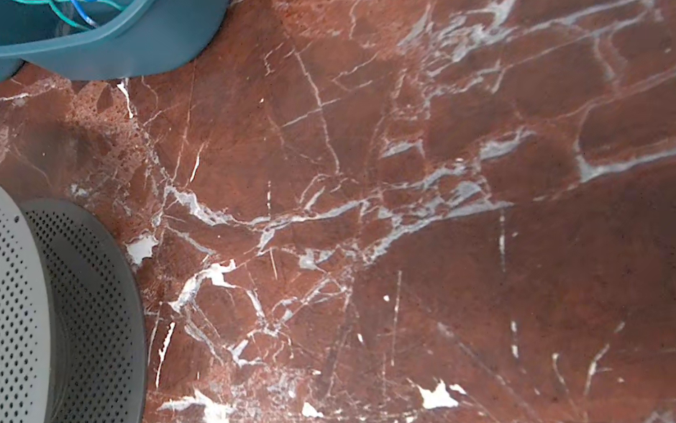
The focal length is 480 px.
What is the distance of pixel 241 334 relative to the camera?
0.751 ft

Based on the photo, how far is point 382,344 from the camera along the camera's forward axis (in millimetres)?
212

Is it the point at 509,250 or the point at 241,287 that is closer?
the point at 509,250

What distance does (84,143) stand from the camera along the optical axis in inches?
11.11

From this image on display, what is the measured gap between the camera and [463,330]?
0.675 ft

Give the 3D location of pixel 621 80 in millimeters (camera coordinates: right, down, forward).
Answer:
(92, -43, 209)

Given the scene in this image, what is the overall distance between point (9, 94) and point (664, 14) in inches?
14.46

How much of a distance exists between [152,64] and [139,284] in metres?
0.114

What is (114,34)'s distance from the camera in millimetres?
204

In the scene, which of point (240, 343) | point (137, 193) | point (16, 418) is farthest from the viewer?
point (137, 193)

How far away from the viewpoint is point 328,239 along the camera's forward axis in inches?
8.91

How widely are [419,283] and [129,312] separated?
0.147 metres

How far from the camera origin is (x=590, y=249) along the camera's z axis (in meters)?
0.201

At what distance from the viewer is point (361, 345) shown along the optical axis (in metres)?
0.214

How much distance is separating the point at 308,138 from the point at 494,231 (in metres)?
0.085

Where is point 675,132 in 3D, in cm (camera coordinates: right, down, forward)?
(10.3, -2.4, 20.2)

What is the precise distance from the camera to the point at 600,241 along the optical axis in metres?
0.201

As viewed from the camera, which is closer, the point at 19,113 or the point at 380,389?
the point at 380,389

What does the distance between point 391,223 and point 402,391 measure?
0.205ft

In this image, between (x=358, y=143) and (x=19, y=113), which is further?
(x=19, y=113)

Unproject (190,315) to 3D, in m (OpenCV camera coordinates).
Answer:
(-0.074, 0.050, 0.238)

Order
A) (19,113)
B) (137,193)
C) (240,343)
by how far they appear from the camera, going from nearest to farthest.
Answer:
1. (240,343)
2. (137,193)
3. (19,113)

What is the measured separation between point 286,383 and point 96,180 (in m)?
0.163
